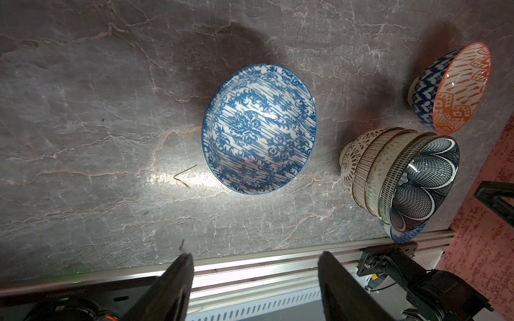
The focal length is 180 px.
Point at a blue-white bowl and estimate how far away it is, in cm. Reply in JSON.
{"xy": [259, 119], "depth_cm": 21.6}
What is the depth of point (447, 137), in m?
0.19
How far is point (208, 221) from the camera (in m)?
0.24
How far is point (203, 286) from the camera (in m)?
0.28
